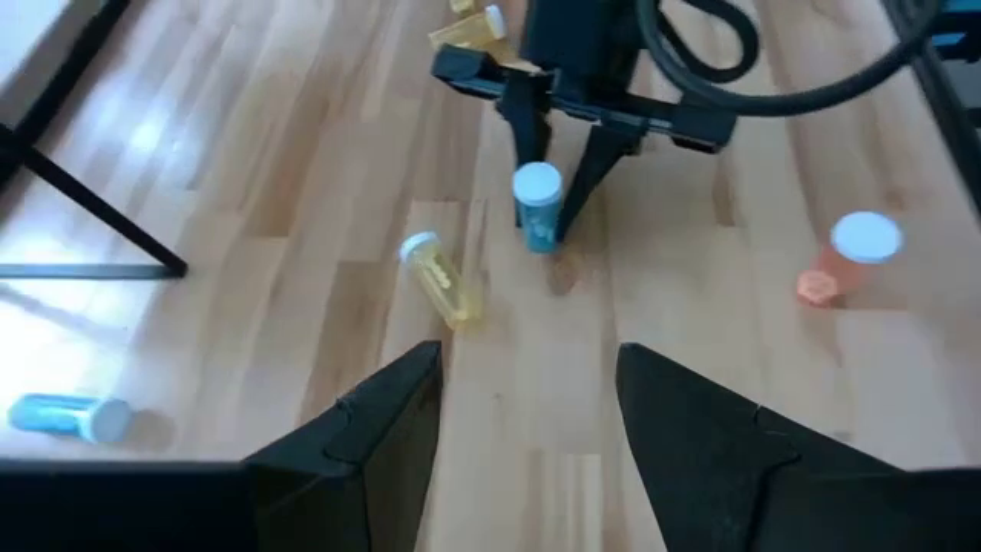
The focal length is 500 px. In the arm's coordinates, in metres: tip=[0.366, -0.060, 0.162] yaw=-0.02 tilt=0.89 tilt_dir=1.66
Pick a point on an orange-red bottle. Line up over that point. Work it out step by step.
Orange-red bottle: pixel (866, 235)
Spot straight below the gripper: (559, 483)
Gap right in the picture ≈ 0.155 m
Gap up in the picture ≈ 0.098 m
Picture right, in the arm's axes = (cos(yaw), sin(yaw)) = (cos(-0.02), sin(-0.02)) = (1.000, -0.020)
Picture up, in the arm's axes = (-sin(yaw), cos(yaw)) = (0.020, 1.000)
Move = gap right × picture right + gap up × picture up = 0.155 × (1.000, -0.020) + 0.098 × (0.020, 1.000) = (0.157, 0.095) m
New position = tip + move = (0.366, -0.060) + (0.157, 0.095) = (0.523, 0.035) m
Distance to move = √(0.157² + 0.095²) = 0.184 m
Lined up before moving (within 0.02 m)? 0.184 ≥ 0.02, so no
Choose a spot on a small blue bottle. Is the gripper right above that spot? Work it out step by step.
Small blue bottle: pixel (537, 177)
Spot straight below the gripper: (559, 483)
Gap right in the picture ≈ 0.000 m
Gap up in the picture ≈ 0.150 m
Picture right, in the arm's axes = (cos(yaw), sin(yaw)) = (cos(-0.02), sin(-0.02)) = (1.000, -0.020)
Picture up, in the arm's axes = (-sin(yaw), cos(yaw)) = (0.020, 1.000)
Move = gap right × picture right + gap up × picture up = 0.000 × (1.000, -0.020) + 0.150 × (0.020, 1.000) = (0.003, 0.150) m
New position = tip + move = (0.366, -0.060) + (0.003, 0.150) = (0.369, 0.090) m
Distance to move = √(0.003² + 0.150²) = 0.150 m
Lined up (within 0.02 m)? 0.150 ≥ 0.02, so no
